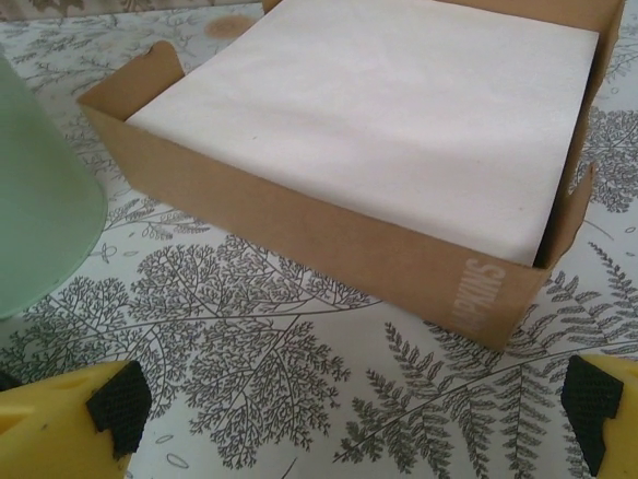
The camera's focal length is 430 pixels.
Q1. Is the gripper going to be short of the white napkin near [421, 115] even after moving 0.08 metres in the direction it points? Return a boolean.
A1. true

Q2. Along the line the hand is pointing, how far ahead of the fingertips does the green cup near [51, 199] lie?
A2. 0.102 metres

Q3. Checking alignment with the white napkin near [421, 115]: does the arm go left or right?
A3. right

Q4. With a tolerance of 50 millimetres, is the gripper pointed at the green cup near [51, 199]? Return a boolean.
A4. false

